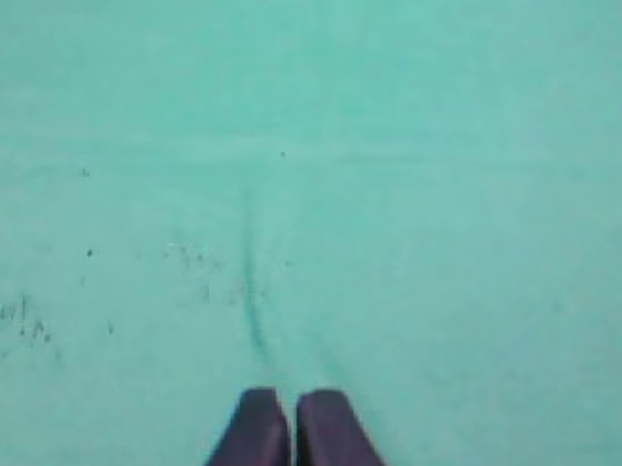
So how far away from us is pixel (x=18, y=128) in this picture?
430 mm
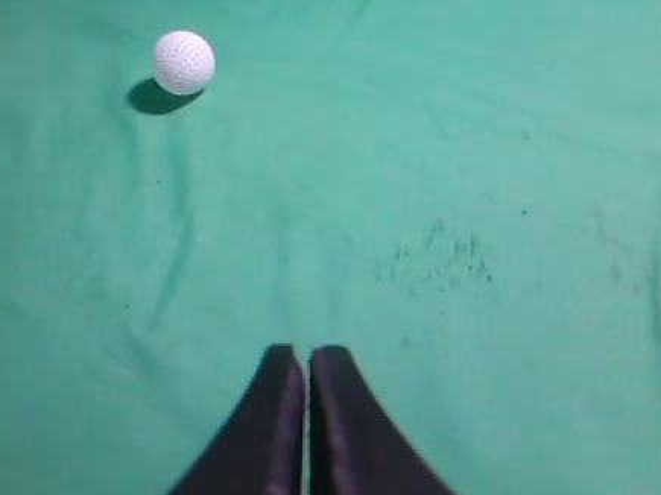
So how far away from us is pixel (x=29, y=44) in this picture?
549 mm
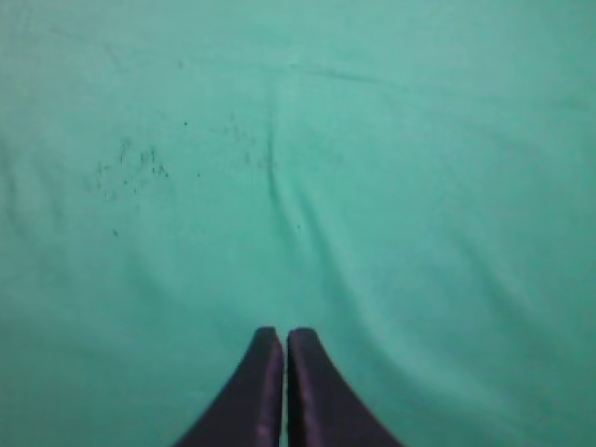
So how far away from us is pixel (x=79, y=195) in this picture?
353 mm
